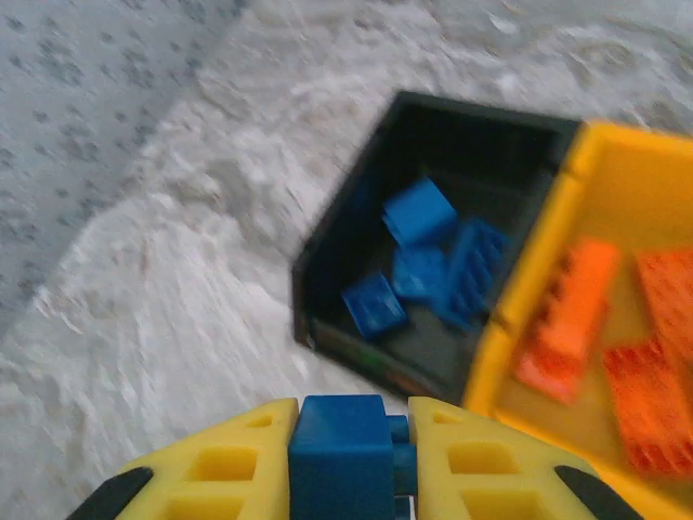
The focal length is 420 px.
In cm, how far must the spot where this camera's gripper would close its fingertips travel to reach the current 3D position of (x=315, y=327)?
18.1

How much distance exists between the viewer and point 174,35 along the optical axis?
21.10 inches

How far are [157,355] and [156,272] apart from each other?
0.08 metres

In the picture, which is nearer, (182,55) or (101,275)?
(101,275)

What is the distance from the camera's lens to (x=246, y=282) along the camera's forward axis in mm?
361

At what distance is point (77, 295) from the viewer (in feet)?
1.40

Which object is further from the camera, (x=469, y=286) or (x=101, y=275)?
(x=101, y=275)

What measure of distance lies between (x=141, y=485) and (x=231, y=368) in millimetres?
285

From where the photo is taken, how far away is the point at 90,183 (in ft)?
1.68

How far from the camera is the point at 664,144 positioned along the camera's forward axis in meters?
0.21

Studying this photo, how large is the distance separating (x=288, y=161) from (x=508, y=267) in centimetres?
25.5

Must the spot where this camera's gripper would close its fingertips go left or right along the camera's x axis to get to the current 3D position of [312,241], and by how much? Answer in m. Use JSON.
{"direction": "left", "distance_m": 0.023}

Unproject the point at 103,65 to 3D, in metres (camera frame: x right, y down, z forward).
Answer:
(-0.280, -0.224, 0.480)

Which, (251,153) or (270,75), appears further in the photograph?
(270,75)

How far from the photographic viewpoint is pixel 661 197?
9.07 inches

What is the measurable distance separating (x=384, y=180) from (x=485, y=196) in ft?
0.26

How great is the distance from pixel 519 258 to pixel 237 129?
0.34m

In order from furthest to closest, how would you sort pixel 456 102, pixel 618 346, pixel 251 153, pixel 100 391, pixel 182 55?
pixel 182 55 → pixel 251 153 → pixel 100 391 → pixel 456 102 → pixel 618 346

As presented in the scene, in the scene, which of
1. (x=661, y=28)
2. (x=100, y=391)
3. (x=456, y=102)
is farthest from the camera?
(x=100, y=391)

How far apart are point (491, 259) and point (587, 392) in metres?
0.09

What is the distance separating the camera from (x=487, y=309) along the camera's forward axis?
0.20 metres

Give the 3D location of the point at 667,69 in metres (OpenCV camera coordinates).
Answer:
(0.234, -0.140, 0.307)

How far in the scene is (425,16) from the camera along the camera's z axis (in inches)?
16.48

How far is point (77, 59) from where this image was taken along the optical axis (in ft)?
1.50

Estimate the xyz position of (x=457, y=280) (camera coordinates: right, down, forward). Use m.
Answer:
(0.068, 0.012, 0.264)

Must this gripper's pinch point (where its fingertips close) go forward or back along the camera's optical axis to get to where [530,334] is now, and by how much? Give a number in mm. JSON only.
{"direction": "forward", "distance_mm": 142}

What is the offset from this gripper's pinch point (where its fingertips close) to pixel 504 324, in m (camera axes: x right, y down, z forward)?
(0.072, -0.005, 0.104)
